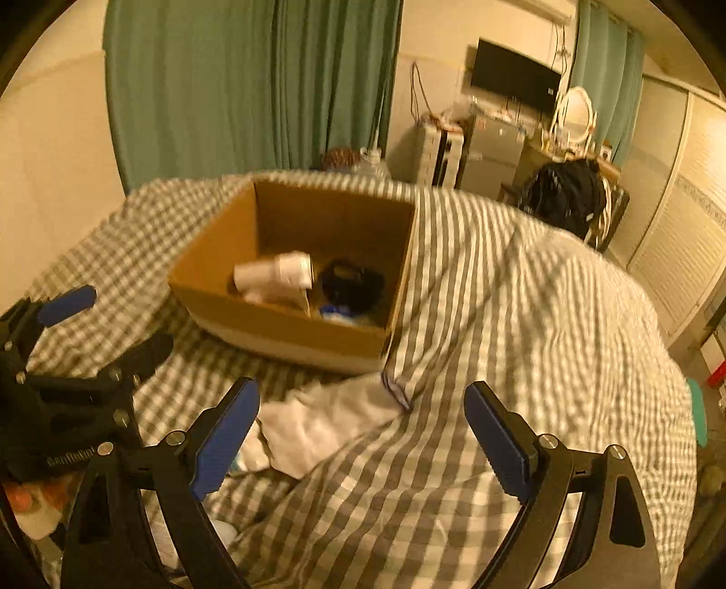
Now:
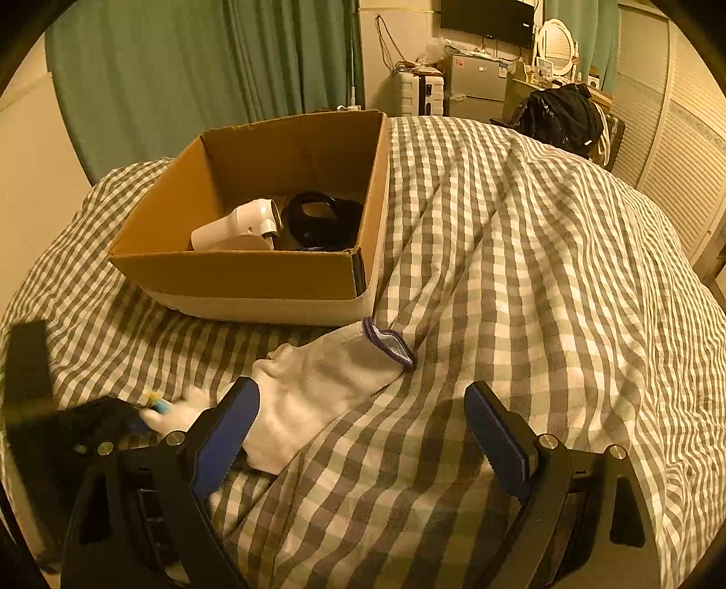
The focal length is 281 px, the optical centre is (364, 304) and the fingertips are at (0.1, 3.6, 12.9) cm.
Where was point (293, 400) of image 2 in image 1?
[320, 424]
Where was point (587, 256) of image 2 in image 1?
[554, 344]
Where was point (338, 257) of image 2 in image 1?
[376, 333]
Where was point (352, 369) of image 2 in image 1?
[367, 405]
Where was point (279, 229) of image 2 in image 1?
[312, 284]
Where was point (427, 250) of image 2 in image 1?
[431, 324]
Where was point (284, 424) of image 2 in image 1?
[309, 440]
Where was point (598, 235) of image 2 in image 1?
[569, 324]
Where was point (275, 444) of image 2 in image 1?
[300, 454]
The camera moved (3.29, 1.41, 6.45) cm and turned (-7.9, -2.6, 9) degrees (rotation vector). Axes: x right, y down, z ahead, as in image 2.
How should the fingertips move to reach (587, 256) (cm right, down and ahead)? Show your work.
In image 1: (554, 344)
Lens distortion: too large to triangulate
Depth by eye ~ 16.4 cm
Right of the camera ~ 17.4 cm
Down from the camera ~ -3.7 cm
Offset = (right, down, depth) - fingertips = (17.4, -3.7, 16.4) - (0.1, 3.6, 12.9) = (17.3, -7.3, 3.5) cm
Between the fingers? no
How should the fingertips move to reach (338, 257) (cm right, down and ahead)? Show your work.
In image 1: (376, 333)
Lens distortion: small
Without the rotation = (376, 333) rotated by (7.9, 2.6, -9) degrees = (390, 291)
Parallax in x = 390 - 338 = 52 px
Pixels from centre = 390 - 364 = 26 px
Depth = (focal length * move right - pixels from centre * move ahead) / parallax = (281 * 3.29 - 26 * 6.45) / 52 = (924.49 - 167.7) / 52 = 756.79 / 52 = 14.6 cm
Right of the camera = (x - centre x) * depth / focal length = (338 - 364) * 14.6 / 281 = -1.4 cm
Down from the camera = (y - centre y) * depth / focal length = (257 - 304) * 14.6 / 281 = -2.4 cm
Offset = (right, down, depth) - fingertips = (-1.4, -2.4, 14.6) - (0.1, 3.6, 12.9) = (-1.5, -6.0, 1.7) cm
Between the fingers? no
